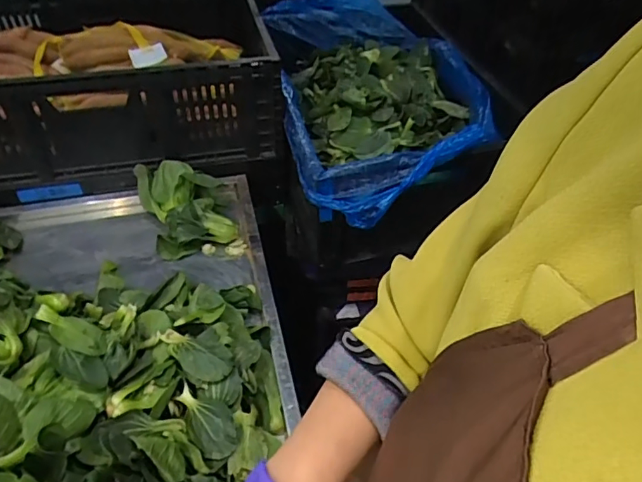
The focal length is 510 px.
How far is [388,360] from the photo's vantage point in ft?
1.20

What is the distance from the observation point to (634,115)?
0.21 metres

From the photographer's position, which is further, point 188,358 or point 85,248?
point 85,248

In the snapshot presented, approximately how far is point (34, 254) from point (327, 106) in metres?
0.55

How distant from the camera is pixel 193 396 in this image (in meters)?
0.58

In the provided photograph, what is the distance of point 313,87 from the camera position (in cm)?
97.9

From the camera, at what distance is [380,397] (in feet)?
1.16

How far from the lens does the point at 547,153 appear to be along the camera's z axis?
0.25m

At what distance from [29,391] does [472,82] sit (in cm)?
86.9

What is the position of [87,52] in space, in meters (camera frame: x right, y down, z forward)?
(-0.406, -0.328, 0.880)

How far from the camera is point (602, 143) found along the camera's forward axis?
0.22 m

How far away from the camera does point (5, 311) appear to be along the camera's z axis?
1.851 feet

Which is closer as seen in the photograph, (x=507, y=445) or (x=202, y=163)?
(x=507, y=445)

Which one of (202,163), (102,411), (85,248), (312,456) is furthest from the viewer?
(202,163)

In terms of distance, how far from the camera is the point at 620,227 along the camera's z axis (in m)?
0.20

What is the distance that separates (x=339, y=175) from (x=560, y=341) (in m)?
0.56

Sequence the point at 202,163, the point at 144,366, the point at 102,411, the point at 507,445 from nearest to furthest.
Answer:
the point at 507,445 → the point at 102,411 → the point at 144,366 → the point at 202,163

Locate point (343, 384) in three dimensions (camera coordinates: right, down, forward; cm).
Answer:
(1.6, 10.3, 36.2)

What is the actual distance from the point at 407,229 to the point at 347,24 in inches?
23.86

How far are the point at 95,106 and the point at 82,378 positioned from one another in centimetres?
44.7

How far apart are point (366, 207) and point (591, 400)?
568mm

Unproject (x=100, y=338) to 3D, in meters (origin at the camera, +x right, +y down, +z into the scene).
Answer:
(-0.263, 0.116, 0.604)
